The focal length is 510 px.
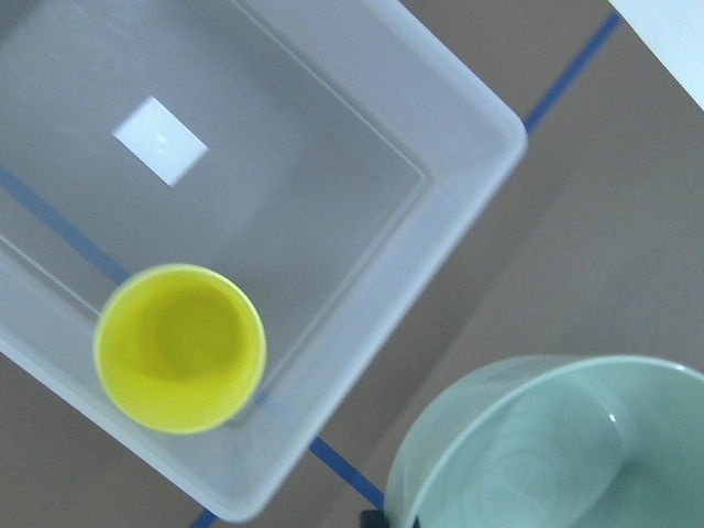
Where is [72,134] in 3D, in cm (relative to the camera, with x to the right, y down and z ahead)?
(-17.1, -8.1, 31.1)

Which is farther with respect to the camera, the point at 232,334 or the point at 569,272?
the point at 569,272

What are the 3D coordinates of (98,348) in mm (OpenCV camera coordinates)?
(-115, 37, 232)

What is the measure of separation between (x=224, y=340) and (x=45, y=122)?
17.1 cm

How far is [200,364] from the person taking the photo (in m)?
0.318

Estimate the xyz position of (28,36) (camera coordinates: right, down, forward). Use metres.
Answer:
(-0.196, -0.139, 0.307)

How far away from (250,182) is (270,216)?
0.025m

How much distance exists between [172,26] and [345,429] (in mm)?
282

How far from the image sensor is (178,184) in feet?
1.060

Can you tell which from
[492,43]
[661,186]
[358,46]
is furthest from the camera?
[661,186]

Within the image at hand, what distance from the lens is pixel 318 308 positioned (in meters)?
0.340

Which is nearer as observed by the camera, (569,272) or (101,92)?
(101,92)

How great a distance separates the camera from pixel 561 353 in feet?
1.239

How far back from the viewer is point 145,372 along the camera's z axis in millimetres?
279

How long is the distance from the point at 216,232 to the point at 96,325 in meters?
0.090

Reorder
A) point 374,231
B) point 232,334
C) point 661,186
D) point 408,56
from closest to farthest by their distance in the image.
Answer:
point 408,56
point 232,334
point 374,231
point 661,186

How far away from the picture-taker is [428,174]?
35.7cm

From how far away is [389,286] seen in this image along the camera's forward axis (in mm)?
324

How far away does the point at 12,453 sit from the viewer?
297 millimetres

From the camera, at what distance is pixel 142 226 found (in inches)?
12.54

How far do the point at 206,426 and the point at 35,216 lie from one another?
16.8cm

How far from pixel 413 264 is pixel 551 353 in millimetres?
138

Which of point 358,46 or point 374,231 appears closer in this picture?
point 358,46
